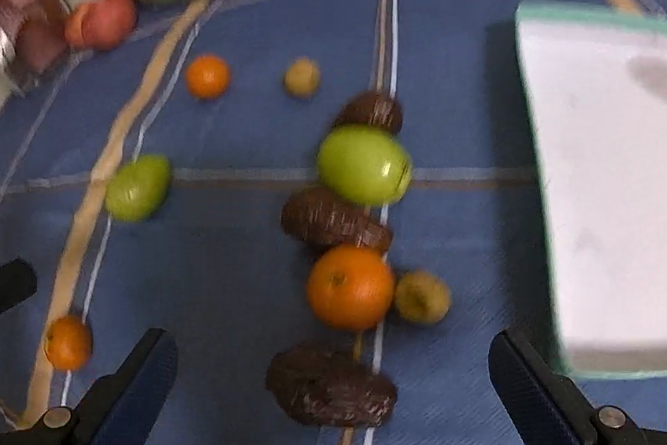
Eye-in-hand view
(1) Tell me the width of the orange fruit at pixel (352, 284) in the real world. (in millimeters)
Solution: 38 mm
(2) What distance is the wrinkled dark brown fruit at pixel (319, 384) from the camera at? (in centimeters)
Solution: 15.2 cm
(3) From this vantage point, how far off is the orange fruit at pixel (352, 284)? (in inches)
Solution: 6.6 in
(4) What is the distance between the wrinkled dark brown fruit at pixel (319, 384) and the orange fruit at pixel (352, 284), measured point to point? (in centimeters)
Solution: 4.4 cm
